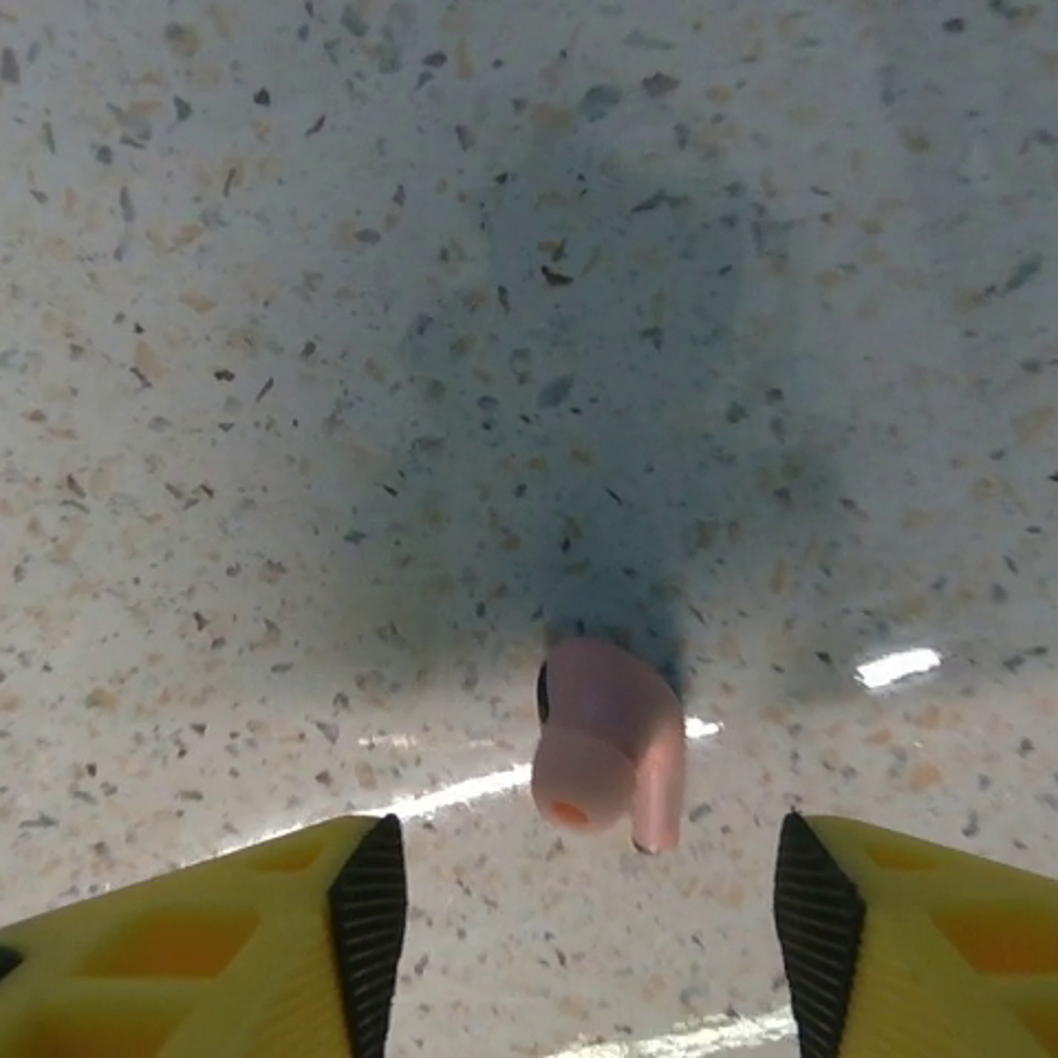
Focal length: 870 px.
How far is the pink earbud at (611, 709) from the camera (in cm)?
10.0
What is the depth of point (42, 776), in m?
0.116
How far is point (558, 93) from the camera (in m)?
0.090
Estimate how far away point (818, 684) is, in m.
0.109
